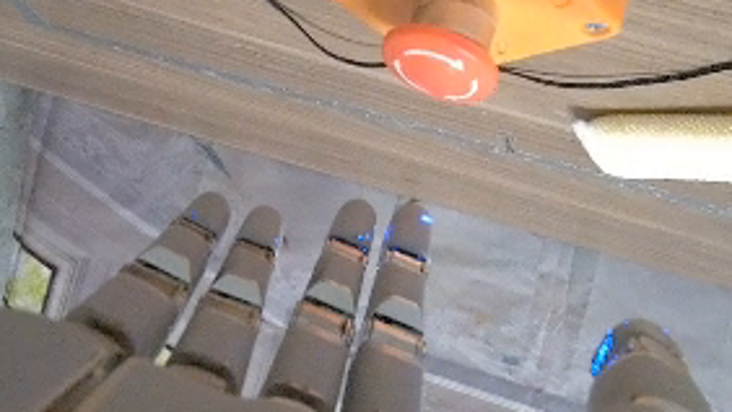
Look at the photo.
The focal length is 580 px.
Prompt: What is the distance between the camera and pixel (281, 294)? Roughly is fine.
Response: about 730 mm

Prompt: Along the viewing direction, how far away is pixel (686, 260)? Roughly is fine.
Response: about 687 mm

Prompt: Camera distance of pixel (494, 392)? Roughly is fine.
Response: about 717 mm

Prompt: Need depth of pixel (491, 154) from the camera. Roughly is fine.
Response: about 522 mm

Prompt: Measure the straight-line distance from pixel (491, 154) to pixel (281, 294). Roughly is fine.
Response: about 336 mm

Prompt: Which one is more distant from the lens: pixel (110, 185) or pixel (676, 185)?
Response: pixel (110, 185)

